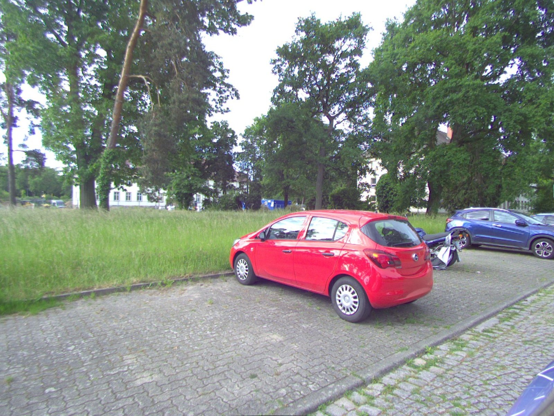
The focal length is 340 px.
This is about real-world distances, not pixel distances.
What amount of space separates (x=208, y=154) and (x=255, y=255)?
4659cm

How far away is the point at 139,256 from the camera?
6.92m

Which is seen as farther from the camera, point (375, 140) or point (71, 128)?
point (375, 140)

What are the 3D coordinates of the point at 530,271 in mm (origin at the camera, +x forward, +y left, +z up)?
(8663, -6318, -1513)

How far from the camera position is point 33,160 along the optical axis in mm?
34909

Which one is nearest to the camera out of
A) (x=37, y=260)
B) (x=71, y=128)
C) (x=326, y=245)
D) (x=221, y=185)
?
(x=326, y=245)

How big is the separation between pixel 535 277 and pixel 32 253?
10.4 m

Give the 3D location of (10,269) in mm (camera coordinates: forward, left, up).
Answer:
(5657, 4424, -974)

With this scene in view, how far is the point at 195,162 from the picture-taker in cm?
5266

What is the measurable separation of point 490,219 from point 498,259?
2.49 meters

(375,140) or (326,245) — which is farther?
(375,140)

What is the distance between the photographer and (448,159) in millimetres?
29788

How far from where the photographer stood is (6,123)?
3486cm

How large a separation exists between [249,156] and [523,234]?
43742mm

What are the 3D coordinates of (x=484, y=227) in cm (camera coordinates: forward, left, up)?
(1274, -765, -68)

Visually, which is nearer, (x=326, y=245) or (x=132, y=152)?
(x=326, y=245)

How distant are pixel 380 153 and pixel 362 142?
194 inches

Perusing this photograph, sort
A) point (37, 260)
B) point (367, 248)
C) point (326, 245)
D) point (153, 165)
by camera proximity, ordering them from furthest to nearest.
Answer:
point (153, 165), point (37, 260), point (326, 245), point (367, 248)

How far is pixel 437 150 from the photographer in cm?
3102

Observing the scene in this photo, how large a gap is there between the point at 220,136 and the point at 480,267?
48.3 metres

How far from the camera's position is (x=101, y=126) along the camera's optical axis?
80.0 ft

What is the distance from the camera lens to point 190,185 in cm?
5226

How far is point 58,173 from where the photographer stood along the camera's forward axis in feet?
80.3
